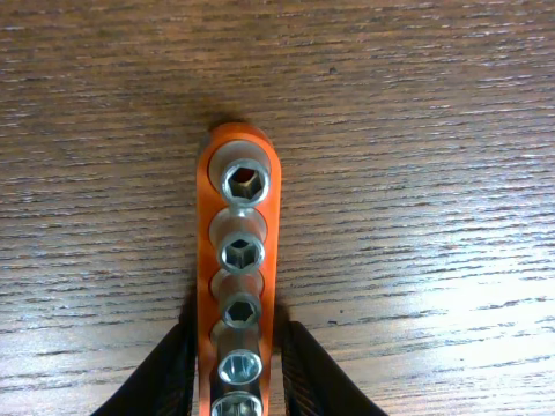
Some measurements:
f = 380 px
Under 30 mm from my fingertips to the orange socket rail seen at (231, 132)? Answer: no
